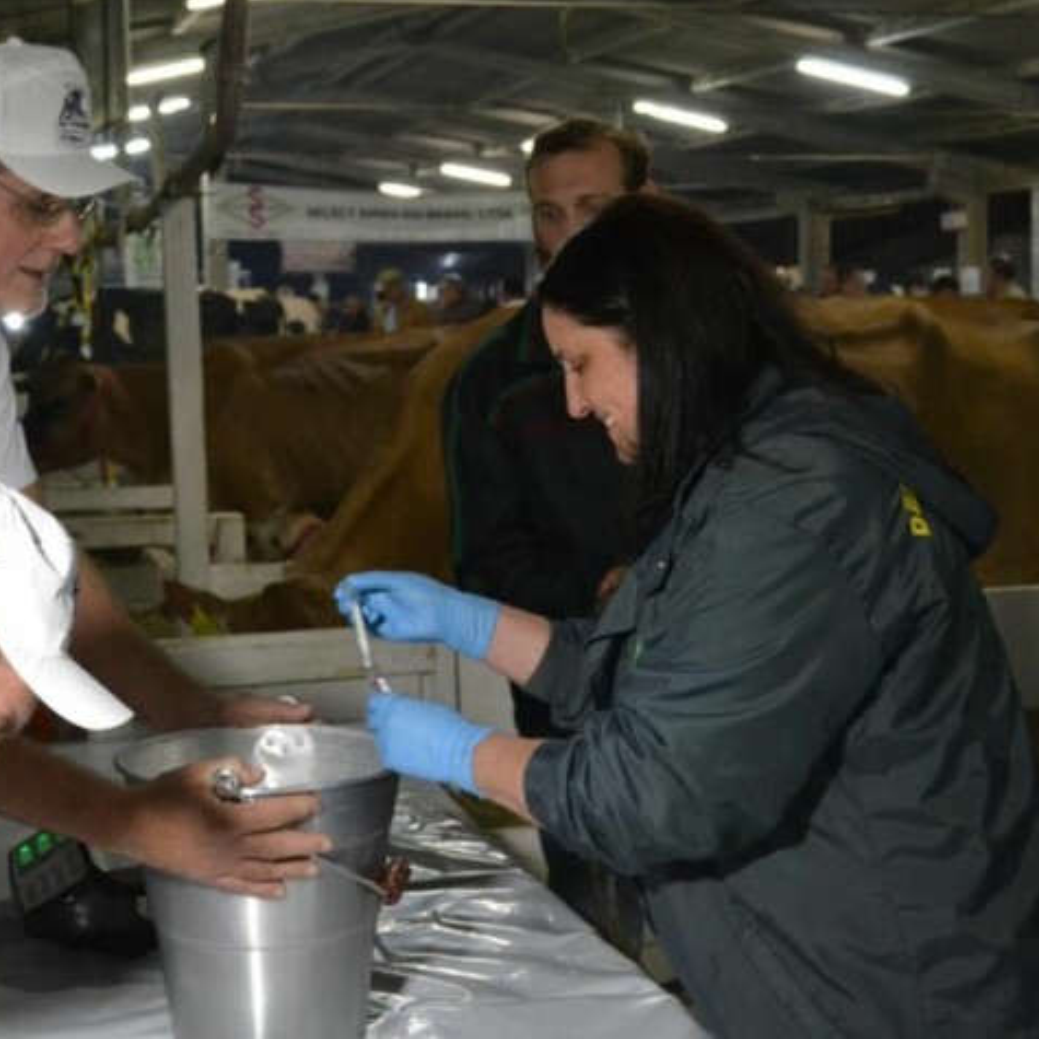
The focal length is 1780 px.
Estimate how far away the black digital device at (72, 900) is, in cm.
200.0
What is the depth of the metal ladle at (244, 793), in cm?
172.1
